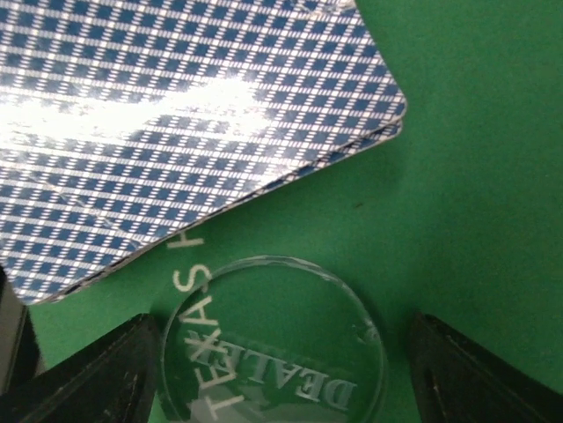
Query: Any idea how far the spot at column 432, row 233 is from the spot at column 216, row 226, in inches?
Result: 2 inches
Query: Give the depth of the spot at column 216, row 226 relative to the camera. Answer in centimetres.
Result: 9 centimetres
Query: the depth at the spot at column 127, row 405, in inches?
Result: 3 inches
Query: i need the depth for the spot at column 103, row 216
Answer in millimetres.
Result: 67 millimetres
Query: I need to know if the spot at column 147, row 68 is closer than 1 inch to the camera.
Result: no
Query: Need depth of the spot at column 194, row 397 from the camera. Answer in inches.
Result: 4 inches
